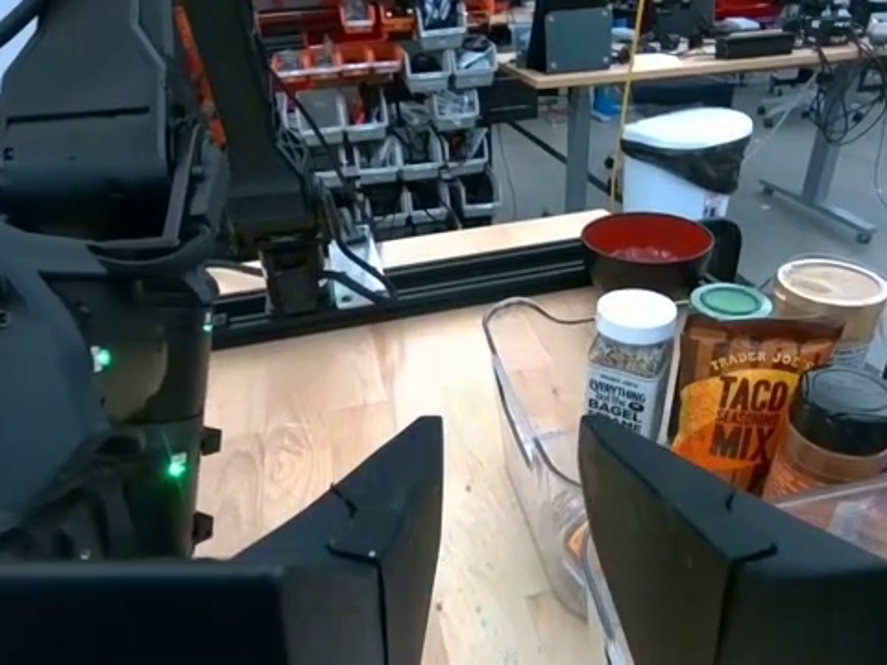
Measure the sideways offset of the spice jars at (629,368) from the jaws. A rough figure will do. Tell me briefly. 91 millimeters right.
Approach-axis distance from fingertips to the spice jars at (629,368), please. A rough figure will do. Tell me briefly. Something like 219 millimeters.
